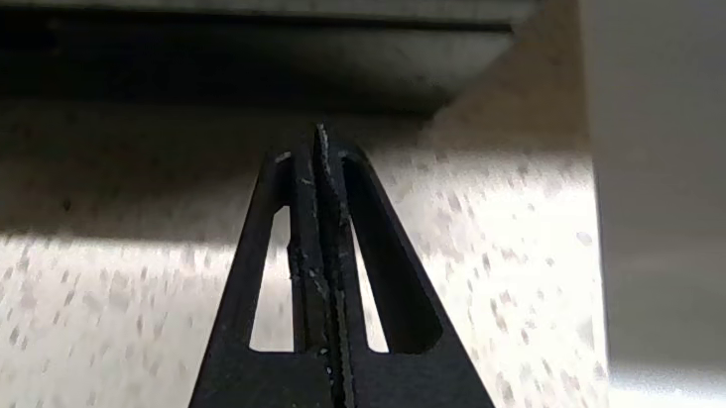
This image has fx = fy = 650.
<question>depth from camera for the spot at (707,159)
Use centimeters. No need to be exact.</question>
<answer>33 centimeters</answer>
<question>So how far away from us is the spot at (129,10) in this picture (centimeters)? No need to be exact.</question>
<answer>11 centimeters</answer>
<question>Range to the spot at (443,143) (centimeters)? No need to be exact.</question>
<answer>18 centimeters</answer>
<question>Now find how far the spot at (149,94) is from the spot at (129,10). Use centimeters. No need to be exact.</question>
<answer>5 centimeters</answer>
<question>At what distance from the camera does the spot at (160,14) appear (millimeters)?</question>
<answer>110 millimeters</answer>
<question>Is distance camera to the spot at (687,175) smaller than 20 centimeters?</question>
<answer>No</answer>
